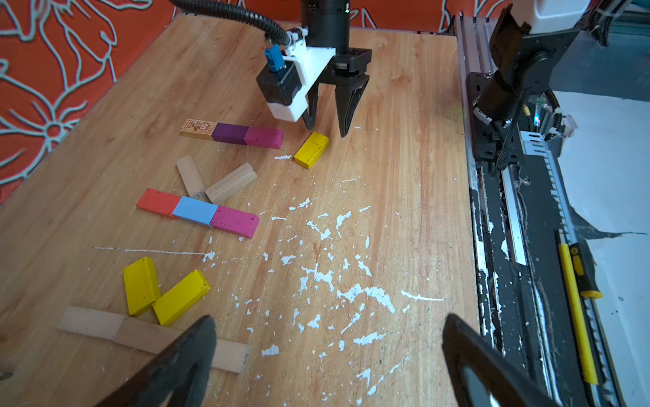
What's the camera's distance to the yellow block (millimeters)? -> 281 mm
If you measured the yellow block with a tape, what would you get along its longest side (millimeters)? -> 62 mm
